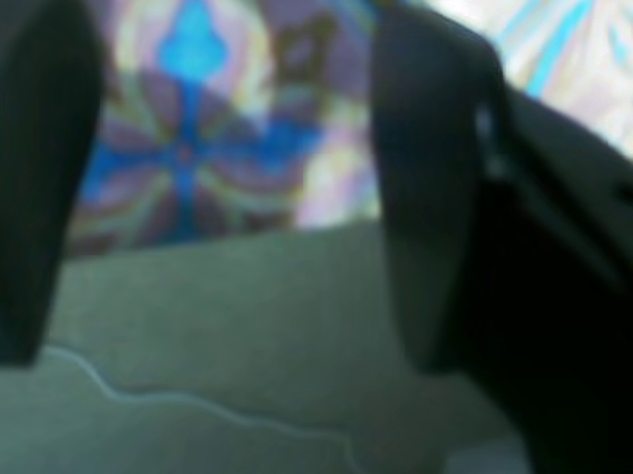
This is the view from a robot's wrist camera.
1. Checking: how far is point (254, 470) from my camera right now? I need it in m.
Approximately 1.505 m.
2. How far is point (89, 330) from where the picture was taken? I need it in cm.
117.6 cm.
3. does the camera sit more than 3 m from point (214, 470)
no
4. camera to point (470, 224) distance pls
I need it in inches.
Maybe 3.6 in.
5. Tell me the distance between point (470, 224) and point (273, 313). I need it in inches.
Roughly 48.3 in in a straight line.
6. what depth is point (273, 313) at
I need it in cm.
130.9 cm.
